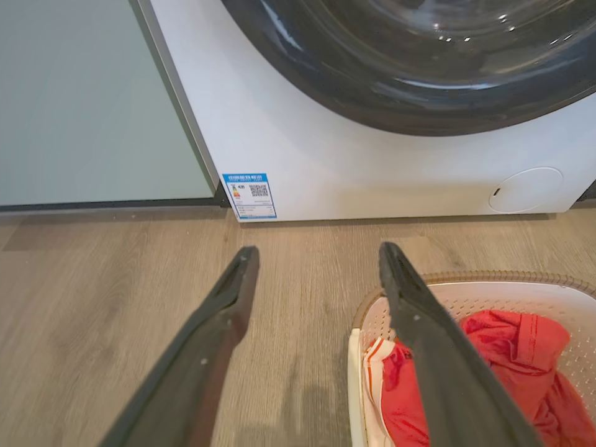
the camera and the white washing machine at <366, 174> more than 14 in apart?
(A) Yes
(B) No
A

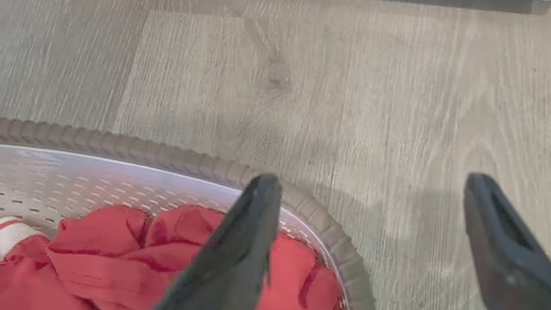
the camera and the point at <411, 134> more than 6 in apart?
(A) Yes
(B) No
A

